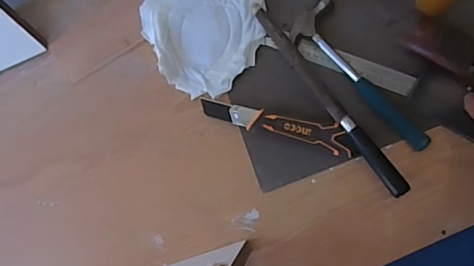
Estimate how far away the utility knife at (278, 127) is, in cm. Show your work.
Opposite edges: (200, 100), (353, 147)
Physical size across the view ≈ 22.6 cm
Apparent size = √((353 − 200)² + (147 − 100)²) = 160 px
Focal length ≈ 450 px
Depth = focal length × physical size / apparent size = 450 × 22.6 / 160 = 63.6 cm
